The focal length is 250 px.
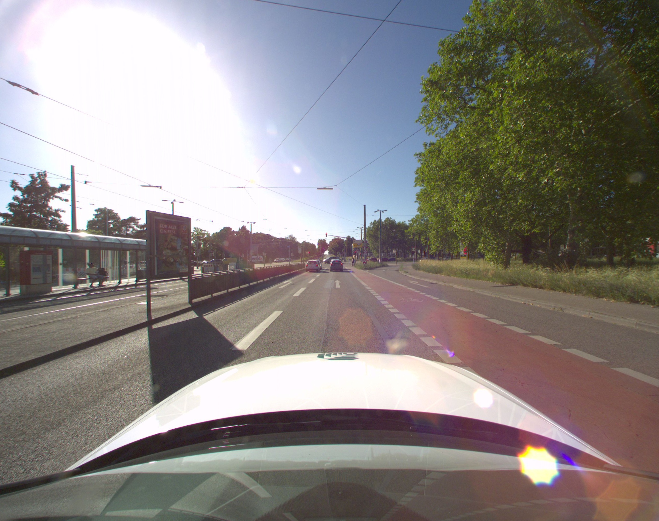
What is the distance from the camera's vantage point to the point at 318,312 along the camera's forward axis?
726 centimetres

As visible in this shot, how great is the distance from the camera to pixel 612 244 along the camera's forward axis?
18.2m

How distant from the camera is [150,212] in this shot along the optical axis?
7.15m

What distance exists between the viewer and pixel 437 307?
7.77 m

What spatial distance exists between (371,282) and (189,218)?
36.9ft

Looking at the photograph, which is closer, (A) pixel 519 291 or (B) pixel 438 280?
(A) pixel 519 291

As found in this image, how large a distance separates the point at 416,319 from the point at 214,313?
5714 mm

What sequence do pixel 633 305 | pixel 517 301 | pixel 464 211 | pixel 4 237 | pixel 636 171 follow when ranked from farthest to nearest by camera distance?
1. pixel 464 211
2. pixel 636 171
3. pixel 4 237
4. pixel 517 301
5. pixel 633 305

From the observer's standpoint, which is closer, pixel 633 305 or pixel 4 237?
pixel 633 305

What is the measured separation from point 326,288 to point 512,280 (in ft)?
30.6

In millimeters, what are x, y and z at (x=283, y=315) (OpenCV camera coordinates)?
(-1434, 1569, 6998)

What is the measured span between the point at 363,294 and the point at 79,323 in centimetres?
890

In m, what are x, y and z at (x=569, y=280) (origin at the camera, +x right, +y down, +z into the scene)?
(9.08, 0.83, 9.53)

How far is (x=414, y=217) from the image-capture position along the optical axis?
46.3m

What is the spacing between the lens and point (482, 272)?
16.4m

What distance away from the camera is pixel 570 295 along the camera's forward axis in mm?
9107

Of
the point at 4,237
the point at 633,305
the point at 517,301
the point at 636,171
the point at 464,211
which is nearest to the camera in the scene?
the point at 633,305

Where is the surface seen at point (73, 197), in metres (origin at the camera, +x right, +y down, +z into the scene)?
(-24.23, -5.62, 22.90)

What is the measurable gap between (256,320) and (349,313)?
257 centimetres

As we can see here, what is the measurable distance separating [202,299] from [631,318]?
40.6 ft

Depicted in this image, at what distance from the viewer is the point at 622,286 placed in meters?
7.59

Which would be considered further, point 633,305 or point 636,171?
point 636,171

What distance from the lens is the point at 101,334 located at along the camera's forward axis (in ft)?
16.2
